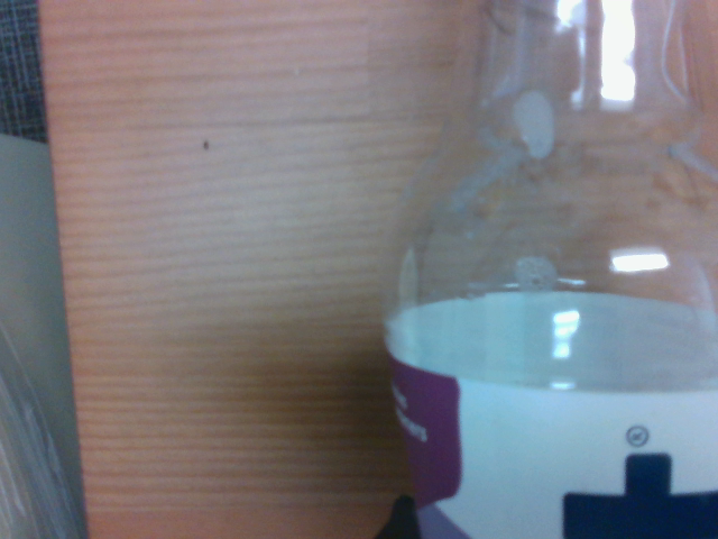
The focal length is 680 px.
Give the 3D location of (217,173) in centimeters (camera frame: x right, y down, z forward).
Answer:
(-2.8, -1.7, 13.2)

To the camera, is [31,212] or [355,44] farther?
[31,212]

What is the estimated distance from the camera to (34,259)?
35.5cm

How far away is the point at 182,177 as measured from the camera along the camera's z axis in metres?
0.13

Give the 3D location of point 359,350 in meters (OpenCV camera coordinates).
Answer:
(0.000, 0.018, 0.136)

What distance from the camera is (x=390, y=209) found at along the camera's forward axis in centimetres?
13.2

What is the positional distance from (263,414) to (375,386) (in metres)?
0.02

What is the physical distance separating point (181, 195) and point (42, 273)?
261 millimetres

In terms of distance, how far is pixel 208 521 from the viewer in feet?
0.47

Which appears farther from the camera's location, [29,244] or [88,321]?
[29,244]

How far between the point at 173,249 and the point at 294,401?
3.9 cm

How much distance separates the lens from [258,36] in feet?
0.42

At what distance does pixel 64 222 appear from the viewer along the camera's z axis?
135 millimetres

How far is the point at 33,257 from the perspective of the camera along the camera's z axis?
1.165 ft

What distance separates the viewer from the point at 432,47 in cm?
12.7

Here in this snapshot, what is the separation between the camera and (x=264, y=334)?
0.447ft

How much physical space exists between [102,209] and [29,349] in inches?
8.79

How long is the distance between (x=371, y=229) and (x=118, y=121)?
0.173 feet

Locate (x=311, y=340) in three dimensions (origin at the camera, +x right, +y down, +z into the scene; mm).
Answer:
(-10, 16, 136)

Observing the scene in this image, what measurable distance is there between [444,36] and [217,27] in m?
0.04

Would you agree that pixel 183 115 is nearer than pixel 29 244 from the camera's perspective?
Yes
